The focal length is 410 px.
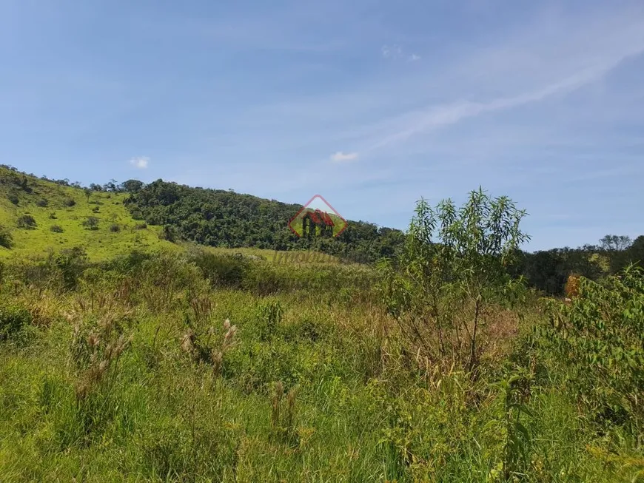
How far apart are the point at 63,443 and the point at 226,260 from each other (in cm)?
1857

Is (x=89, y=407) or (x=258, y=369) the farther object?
(x=258, y=369)

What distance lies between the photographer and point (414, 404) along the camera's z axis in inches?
151

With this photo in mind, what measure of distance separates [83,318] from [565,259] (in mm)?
24744

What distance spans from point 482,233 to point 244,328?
419cm

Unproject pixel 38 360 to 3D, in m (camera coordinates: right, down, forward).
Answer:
(-3.03, 1.27, 4.38)

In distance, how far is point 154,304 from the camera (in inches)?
312

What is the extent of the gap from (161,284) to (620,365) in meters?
9.05

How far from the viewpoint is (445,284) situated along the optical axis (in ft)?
17.2

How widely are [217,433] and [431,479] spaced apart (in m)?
1.47

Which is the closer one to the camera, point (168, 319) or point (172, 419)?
point (172, 419)

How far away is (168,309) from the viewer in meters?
7.71

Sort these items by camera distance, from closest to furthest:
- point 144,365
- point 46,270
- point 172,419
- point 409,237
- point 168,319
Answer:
point 172,419, point 144,365, point 409,237, point 168,319, point 46,270

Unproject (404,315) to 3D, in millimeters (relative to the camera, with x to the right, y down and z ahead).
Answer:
(1162, 1042, 5773)

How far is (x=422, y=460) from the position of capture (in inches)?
108

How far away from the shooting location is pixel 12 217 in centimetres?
6556

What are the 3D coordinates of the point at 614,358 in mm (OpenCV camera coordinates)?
(2294, 919, 3223)

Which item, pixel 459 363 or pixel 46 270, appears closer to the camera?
pixel 459 363

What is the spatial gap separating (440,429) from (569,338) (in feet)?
5.33

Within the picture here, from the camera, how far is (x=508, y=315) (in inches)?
359

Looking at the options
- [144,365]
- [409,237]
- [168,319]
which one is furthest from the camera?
[168,319]

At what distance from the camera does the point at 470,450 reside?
286 cm

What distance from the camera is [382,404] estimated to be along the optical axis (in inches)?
142
